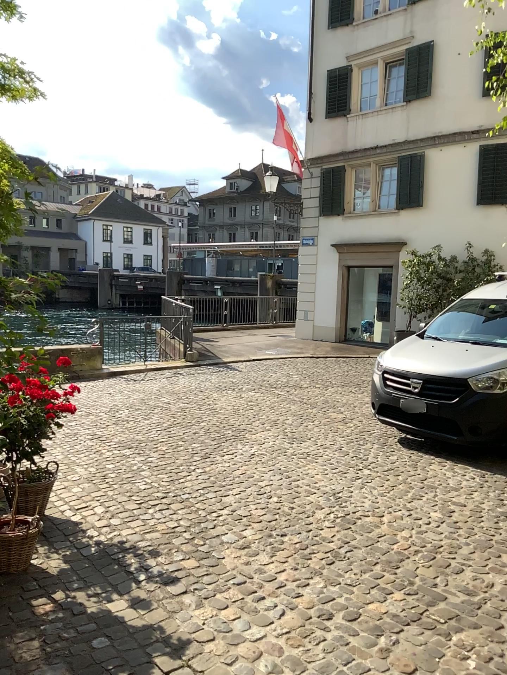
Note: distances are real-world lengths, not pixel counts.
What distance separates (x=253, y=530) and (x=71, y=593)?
1.19 metres

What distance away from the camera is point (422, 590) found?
2.89 metres

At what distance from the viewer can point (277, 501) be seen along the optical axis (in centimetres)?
411

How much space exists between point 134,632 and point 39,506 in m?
1.10

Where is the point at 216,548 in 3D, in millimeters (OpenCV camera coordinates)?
(-226, 1268, 3338)

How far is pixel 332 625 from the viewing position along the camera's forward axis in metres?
2.57

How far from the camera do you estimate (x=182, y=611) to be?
270 centimetres

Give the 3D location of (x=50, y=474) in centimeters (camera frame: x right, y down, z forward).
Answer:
(-122, 83, 336)

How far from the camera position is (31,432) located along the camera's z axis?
318 centimetres

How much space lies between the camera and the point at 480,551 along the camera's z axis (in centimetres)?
336

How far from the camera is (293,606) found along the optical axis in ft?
8.90

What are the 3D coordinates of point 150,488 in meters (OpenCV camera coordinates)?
(-0.81, 1.18, 4.34)

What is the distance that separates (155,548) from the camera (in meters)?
3.35

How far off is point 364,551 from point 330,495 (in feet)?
2.95

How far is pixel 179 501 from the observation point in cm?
408
